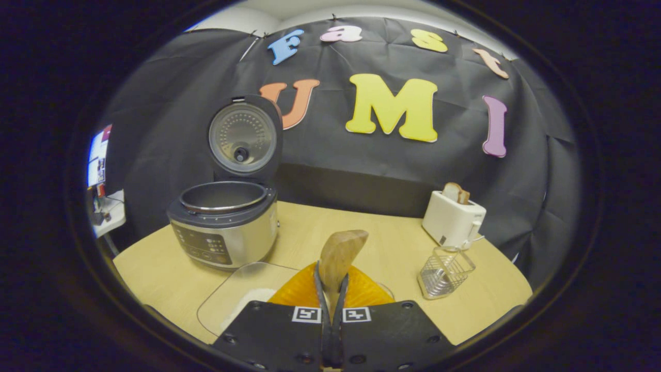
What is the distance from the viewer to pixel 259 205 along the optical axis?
0.996ft

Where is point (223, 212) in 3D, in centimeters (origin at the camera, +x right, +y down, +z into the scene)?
(-17.3, 2.0, 24.4)

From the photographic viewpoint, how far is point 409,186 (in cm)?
61.6

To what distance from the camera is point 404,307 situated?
0.06 metres

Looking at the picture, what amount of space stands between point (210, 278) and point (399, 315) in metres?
0.35

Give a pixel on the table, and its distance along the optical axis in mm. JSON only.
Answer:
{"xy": [392, 243], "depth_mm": 468}

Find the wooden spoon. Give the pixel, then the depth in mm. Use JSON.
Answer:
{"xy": [339, 253], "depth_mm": 108}

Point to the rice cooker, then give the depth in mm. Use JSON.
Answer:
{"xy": [224, 227], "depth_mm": 231}

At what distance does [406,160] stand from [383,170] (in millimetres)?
103

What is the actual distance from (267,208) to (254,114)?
281mm

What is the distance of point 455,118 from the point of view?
459 millimetres

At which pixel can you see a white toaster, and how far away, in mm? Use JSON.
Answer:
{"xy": [453, 217], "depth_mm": 401}

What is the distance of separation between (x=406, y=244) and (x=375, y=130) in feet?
1.58

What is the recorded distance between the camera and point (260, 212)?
0.927ft

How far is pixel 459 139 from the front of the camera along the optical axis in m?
0.48

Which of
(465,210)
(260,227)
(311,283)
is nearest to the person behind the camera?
(311,283)

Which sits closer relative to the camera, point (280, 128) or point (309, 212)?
point (280, 128)

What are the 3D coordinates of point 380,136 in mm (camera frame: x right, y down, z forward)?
(203, -285, 595)

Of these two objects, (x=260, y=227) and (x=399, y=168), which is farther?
(x=399, y=168)

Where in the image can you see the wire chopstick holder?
(445,271)

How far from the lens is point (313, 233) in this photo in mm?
502

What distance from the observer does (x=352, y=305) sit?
0.08 meters
